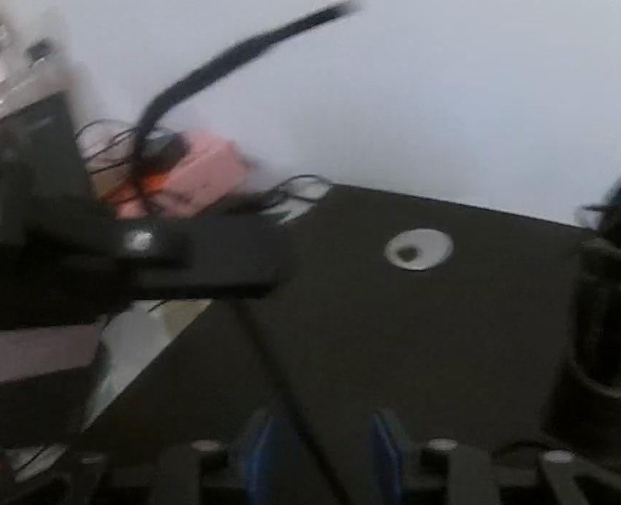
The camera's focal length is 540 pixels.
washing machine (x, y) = washing machine not found
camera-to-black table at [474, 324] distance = 40.5 cm
